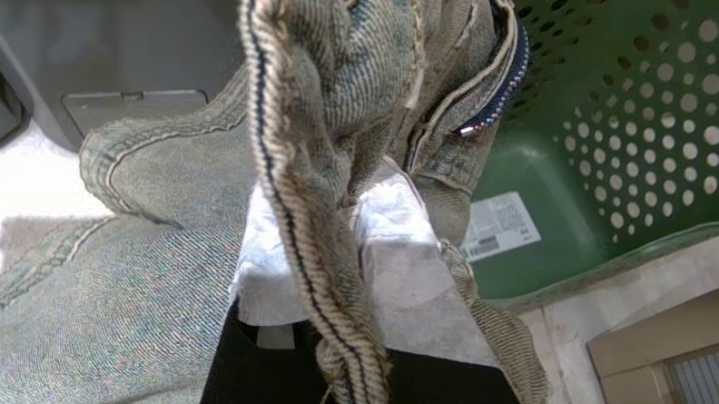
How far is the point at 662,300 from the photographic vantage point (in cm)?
74.1

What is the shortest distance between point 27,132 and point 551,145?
2.228ft

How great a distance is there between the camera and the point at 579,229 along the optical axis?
0.76 metres

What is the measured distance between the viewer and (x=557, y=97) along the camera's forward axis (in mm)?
724

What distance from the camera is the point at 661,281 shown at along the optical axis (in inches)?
29.38

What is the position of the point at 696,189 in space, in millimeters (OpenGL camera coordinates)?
(324, 13, -618)

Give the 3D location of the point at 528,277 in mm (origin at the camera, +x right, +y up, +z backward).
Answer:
(196, -88, -732)

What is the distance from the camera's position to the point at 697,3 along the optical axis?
0.57 m

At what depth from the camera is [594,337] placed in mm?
713

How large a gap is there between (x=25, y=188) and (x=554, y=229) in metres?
0.66

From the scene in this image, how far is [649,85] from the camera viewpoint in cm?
63.4

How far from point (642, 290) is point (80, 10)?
0.68 metres

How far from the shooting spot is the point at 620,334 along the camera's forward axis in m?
0.64

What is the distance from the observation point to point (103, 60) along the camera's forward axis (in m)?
0.55

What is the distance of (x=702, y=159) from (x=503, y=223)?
22.1cm

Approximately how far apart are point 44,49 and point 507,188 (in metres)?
0.56

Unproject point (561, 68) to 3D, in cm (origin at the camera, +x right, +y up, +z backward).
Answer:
(22.2, 15.0, -68.9)

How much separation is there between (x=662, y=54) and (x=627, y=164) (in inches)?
5.15
